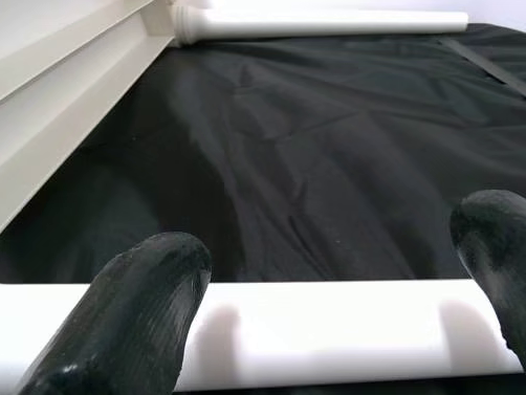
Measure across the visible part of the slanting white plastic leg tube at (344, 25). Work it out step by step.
Real size ≈ 38.3 cm
Edge pixels: (176, 25), (466, 25)
Size in the image = 466 - 176 = 290 px
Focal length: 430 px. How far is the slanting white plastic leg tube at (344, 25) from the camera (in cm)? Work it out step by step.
Depth = focal length * real size / size in the image = 430 * 38.3 / 290 = 56.8 cm
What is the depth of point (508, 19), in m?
0.560
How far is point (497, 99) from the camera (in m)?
0.408
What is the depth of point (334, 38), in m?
0.572
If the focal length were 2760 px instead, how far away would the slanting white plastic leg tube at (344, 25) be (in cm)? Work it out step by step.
Depth = focal length * real size / size in the image = 2760 * 38.3 / 290 = 364.5 cm
